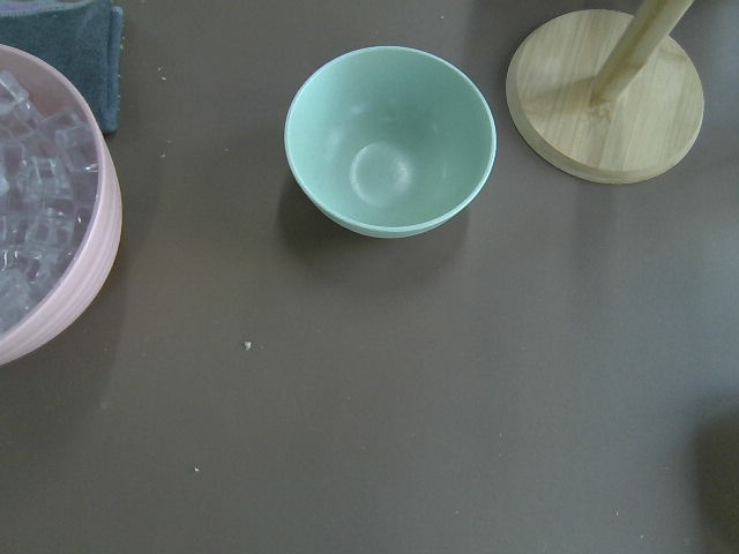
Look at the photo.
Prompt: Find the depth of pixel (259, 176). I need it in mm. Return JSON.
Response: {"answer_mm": 392}

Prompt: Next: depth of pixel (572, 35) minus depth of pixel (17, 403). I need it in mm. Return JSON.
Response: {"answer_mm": 78}

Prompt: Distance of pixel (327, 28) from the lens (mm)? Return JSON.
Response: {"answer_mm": 432}

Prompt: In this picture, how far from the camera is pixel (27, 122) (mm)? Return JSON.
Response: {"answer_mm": 332}

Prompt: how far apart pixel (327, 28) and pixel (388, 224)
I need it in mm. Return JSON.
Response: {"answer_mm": 190}

